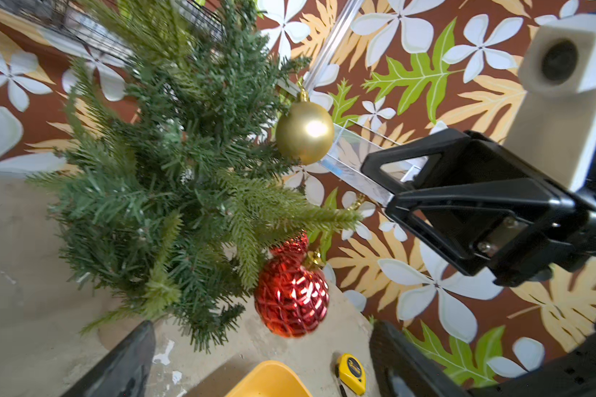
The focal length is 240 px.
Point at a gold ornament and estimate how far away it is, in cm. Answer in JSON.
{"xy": [306, 126], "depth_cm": 22.0}
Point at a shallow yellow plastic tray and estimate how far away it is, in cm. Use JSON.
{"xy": [270, 394], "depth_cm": 35.5}
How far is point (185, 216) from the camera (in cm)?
20.0
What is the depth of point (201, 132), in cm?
22.3
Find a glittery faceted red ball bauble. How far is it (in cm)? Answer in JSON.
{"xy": [291, 293], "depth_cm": 17.8}
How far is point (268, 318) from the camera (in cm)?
18.7
